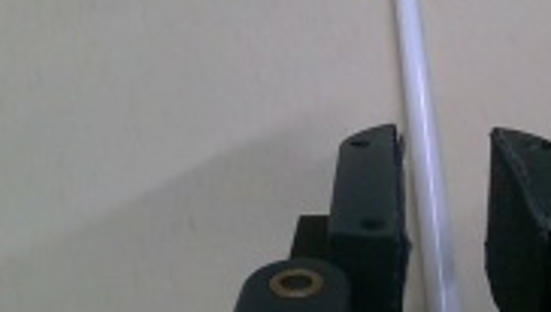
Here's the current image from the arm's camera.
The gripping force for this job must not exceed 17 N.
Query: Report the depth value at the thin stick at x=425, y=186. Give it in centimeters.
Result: 11.4
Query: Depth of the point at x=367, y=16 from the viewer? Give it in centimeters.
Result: 13.6
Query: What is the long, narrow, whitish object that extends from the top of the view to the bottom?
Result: A thin rod or stick
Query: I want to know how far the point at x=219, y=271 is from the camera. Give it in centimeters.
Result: 11.5
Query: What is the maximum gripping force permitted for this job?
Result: 17 N
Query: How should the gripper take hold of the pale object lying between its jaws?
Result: The jaws should be closed slowly and evenly on both sides so that the object is not bent or scratched.
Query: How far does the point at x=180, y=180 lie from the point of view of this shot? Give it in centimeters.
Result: 12.0
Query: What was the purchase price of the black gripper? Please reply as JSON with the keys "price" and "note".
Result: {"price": null, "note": "The price cannot be determined from the photo."}
